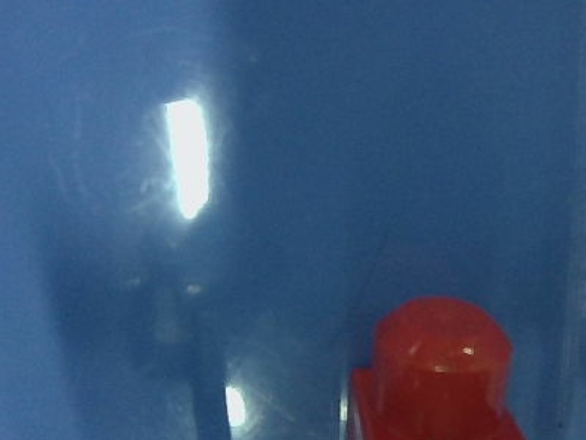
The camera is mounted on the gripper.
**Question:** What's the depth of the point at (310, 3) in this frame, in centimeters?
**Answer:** 12.8 cm

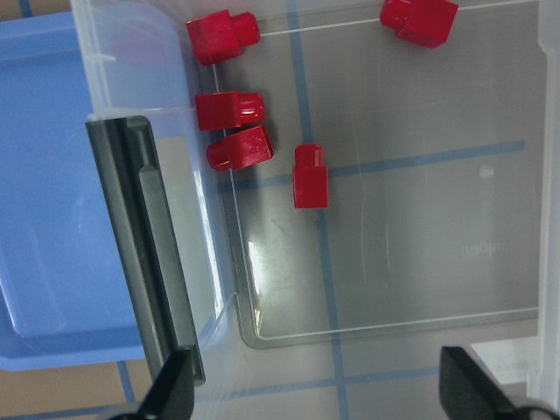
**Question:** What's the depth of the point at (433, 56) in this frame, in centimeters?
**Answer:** 36.9 cm

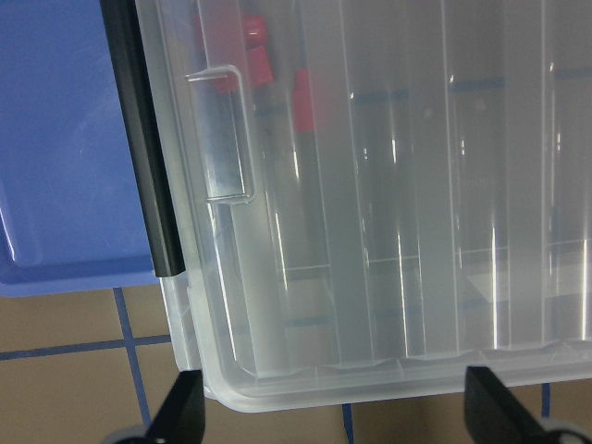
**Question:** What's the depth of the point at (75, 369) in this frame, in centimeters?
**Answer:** 49.4 cm

